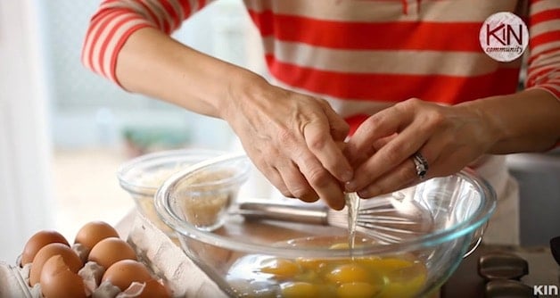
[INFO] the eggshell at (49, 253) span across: 0.040 m.
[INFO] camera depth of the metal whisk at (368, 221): 1.131 m.
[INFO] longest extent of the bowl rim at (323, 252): 0.267 m.
